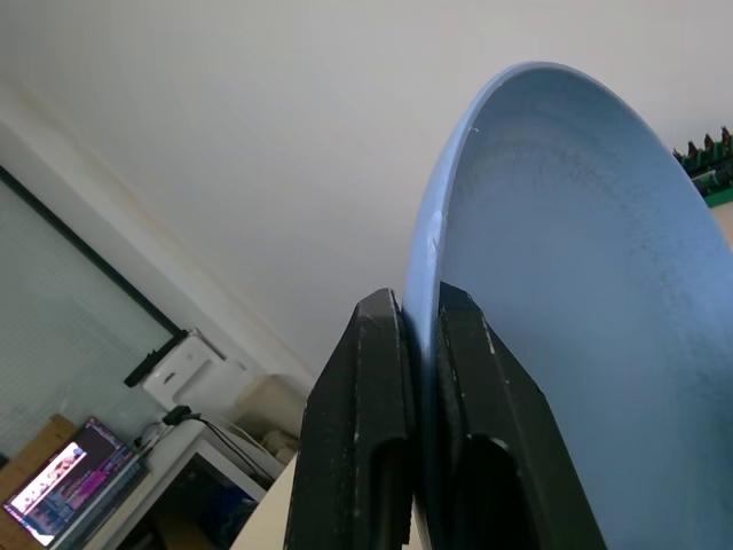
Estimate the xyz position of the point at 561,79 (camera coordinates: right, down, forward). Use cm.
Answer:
(6.3, -6.1, 14.1)

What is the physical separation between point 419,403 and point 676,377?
161 millimetres

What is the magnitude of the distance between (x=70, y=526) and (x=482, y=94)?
1670 millimetres

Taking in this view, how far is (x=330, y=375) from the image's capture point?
0.227 feet

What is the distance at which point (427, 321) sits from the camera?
7.4 centimetres

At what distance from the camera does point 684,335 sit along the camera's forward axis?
0.187m

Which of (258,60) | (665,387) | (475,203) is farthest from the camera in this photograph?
(258,60)

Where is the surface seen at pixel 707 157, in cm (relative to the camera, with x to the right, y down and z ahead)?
(35.8, -12.1, 46.1)

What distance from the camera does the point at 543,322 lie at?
0.466ft

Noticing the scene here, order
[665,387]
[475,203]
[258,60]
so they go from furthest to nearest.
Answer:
[258,60]
[665,387]
[475,203]

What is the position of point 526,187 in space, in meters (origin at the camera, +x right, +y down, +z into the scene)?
(0.054, -0.028, 0.146)

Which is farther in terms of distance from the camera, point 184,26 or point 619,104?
point 184,26

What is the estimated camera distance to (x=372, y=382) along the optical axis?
65 millimetres

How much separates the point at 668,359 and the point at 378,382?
169 mm

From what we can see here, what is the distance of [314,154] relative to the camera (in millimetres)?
877

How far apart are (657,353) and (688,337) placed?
2.1 cm

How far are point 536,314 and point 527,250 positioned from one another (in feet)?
0.067

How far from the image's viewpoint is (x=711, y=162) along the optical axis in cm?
45.4

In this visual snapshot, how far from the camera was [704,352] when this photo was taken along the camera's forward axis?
0.608ft

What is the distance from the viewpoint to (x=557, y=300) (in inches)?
5.93

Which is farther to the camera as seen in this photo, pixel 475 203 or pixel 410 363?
pixel 475 203

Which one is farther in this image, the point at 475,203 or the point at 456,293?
the point at 475,203
